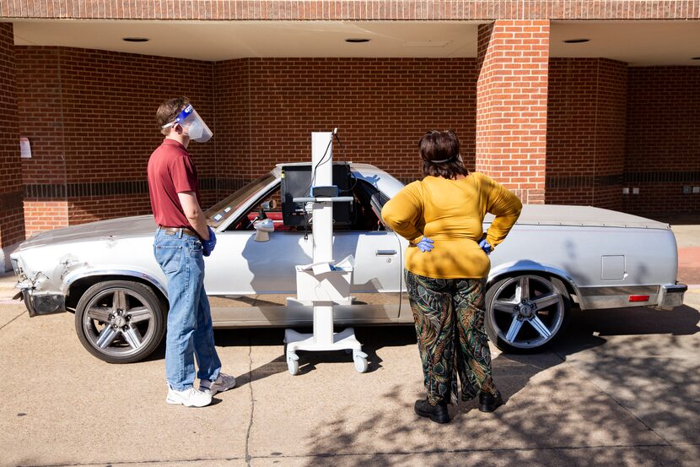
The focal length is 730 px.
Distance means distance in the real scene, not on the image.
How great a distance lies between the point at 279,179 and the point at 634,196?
12253 mm

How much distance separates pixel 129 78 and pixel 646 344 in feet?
33.3

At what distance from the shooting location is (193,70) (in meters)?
14.0

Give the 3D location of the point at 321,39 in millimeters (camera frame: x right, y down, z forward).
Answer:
(-439, -3016, 11320)

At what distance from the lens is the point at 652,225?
6.07 meters

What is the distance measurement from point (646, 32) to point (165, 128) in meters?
8.69

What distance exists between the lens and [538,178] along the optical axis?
9.47m

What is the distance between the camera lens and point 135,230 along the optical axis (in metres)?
5.94

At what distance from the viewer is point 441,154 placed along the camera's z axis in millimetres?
4457

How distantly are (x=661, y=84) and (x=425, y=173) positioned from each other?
13.3m

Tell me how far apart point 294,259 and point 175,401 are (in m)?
1.44

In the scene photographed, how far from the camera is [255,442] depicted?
4.32 m

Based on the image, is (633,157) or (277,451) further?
(633,157)

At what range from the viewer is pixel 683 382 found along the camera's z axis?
17.5 feet

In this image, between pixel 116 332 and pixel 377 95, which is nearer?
pixel 116 332

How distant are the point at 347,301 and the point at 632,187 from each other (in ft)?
40.1

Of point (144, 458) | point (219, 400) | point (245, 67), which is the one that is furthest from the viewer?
point (245, 67)

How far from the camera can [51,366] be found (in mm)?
5777

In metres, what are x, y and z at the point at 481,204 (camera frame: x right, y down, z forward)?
(0.83, -0.18, 4.56)

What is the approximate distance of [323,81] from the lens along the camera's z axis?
45.3 feet

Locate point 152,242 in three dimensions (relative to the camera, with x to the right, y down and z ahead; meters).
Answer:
(-1.56, 0.07, 5.73)

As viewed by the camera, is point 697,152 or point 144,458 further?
point 697,152

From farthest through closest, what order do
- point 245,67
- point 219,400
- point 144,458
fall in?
point 245,67 > point 219,400 > point 144,458
